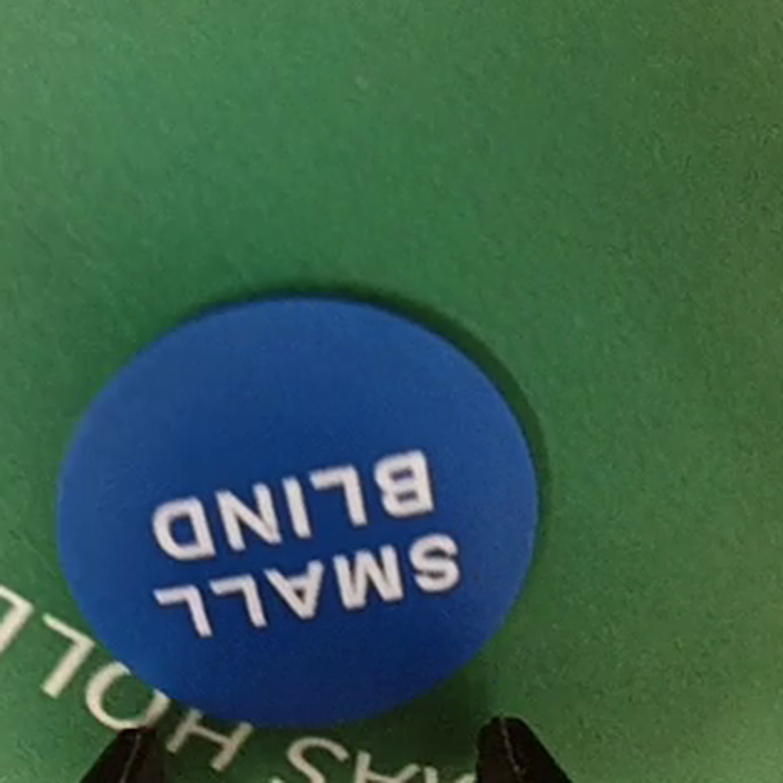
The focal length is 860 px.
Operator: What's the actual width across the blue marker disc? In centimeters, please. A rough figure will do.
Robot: 5
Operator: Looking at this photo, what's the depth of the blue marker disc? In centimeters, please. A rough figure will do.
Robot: 8
